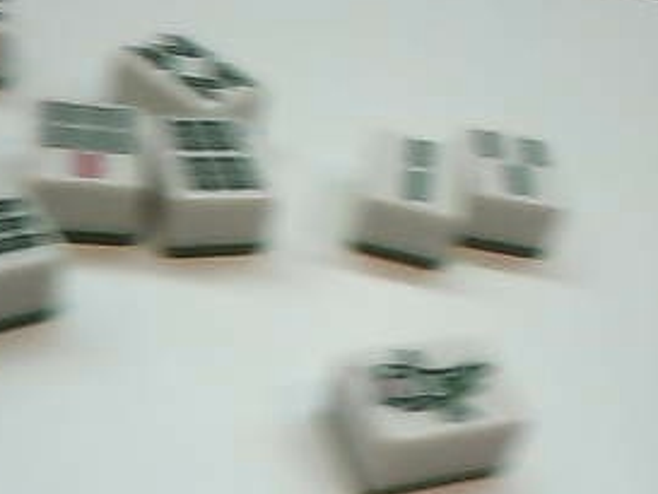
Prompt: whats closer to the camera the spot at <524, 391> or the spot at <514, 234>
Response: spot at <524, 391>

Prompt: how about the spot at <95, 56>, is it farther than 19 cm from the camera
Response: Yes.

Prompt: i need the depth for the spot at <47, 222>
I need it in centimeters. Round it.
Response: 32

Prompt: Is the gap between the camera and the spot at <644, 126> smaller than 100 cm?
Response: Yes.

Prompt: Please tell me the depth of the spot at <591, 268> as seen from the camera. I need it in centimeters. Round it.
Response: 37

